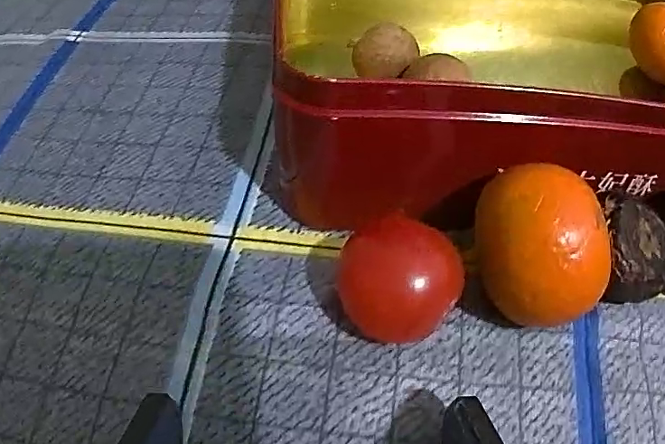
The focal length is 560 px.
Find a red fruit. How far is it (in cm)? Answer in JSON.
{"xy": [398, 274], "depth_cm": 12.5}
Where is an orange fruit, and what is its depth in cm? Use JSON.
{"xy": [544, 246], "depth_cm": 11.8}
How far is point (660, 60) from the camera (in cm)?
19.9
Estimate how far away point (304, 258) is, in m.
0.157
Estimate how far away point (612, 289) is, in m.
0.137
